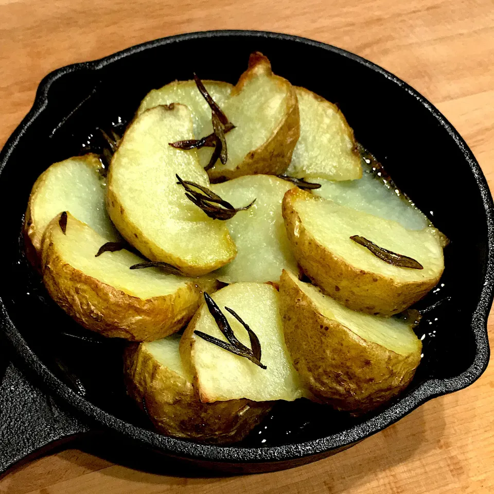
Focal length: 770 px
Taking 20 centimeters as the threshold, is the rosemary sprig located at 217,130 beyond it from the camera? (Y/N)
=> Y
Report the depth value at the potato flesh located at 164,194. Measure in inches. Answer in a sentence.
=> The camera is separated from the potato flesh located at 164,194 by 10.7 inches.
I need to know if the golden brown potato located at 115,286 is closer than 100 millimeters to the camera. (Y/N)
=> N
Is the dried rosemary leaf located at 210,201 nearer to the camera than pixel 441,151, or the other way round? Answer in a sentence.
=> Comparing pixel 441,151 and the dried rosemary leaf located at 210,201, the smaller distance from the camera belongs to the dried rosemary leaf located at 210,201.
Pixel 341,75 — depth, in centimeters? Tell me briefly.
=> In camera coordinates, pixel 341,75 has a depth of 32.7 centimeters.
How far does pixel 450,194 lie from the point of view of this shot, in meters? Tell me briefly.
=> In camera coordinates, pixel 450,194 has a depth of 0.315 meters.
